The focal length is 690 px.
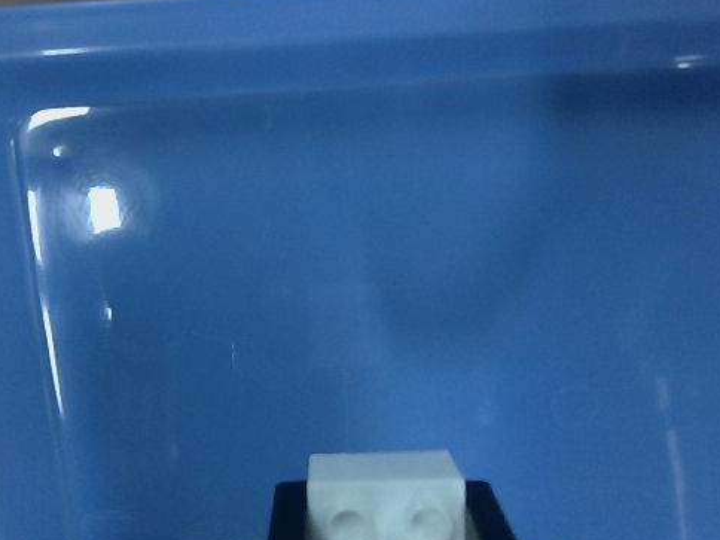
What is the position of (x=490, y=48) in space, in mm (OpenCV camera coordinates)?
(35, -59, 187)

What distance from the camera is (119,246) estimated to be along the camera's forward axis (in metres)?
0.20

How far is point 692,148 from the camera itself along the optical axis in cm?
21.1

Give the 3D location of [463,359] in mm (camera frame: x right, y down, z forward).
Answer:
(32, 28, 218)

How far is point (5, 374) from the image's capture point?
204mm

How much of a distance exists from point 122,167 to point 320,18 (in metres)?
0.07

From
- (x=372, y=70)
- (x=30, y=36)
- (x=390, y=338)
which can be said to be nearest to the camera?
(x=30, y=36)

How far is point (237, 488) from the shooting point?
0.727ft

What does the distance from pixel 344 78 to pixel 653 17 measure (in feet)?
0.27

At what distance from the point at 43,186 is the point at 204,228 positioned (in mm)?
48

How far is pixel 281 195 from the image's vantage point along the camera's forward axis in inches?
8.07

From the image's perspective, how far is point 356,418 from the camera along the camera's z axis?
220 mm

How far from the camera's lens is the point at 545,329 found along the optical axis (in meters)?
0.22

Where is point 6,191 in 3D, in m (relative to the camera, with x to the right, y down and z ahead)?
(-0.104, -0.023, 0.198)

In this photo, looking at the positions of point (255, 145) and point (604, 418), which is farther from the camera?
point (604, 418)

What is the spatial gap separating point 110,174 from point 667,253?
170 millimetres

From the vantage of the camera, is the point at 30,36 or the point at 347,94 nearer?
the point at 30,36

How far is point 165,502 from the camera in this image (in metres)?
0.22

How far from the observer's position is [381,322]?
0.703ft

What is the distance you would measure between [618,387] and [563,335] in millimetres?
26

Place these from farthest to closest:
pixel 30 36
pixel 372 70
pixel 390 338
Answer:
pixel 390 338 → pixel 372 70 → pixel 30 36

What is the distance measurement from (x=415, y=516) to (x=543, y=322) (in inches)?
3.72
